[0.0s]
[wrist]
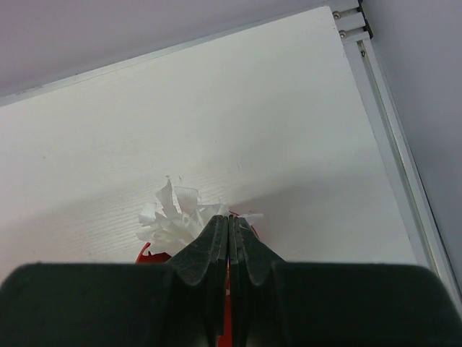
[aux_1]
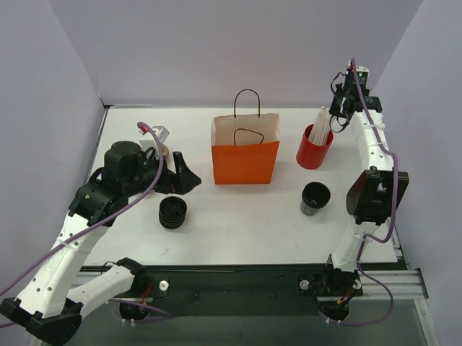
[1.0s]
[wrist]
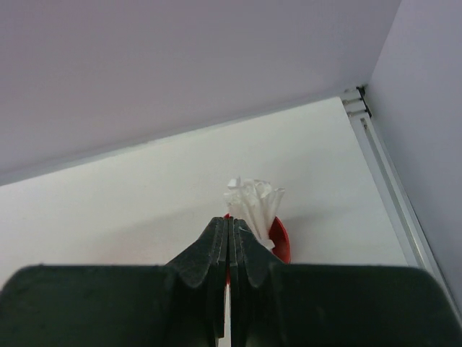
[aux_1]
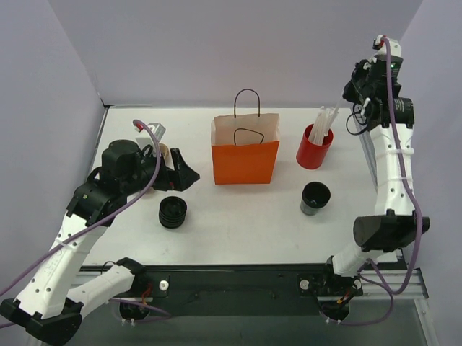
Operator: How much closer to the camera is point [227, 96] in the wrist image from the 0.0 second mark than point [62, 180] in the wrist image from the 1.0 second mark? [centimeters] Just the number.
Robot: 26.5
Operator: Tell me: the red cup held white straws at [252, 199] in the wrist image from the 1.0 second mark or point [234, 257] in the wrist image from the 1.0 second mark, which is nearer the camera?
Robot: point [234, 257] in the wrist image from the 1.0 second mark
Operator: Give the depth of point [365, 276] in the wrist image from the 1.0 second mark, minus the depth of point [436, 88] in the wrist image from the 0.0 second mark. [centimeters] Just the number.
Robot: -28.2
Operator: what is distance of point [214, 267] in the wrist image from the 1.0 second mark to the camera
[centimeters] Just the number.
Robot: 7.7
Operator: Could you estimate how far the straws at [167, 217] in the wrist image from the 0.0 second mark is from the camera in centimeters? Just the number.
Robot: 14.8
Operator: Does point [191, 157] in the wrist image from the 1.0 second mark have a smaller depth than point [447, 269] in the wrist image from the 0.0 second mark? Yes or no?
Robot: no
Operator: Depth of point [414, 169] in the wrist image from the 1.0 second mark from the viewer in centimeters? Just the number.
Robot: 48.5
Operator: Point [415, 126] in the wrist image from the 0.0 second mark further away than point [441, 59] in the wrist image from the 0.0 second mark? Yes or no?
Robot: yes
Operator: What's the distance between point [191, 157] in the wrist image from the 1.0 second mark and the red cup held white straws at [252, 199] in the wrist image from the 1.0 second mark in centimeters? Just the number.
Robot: 30.5
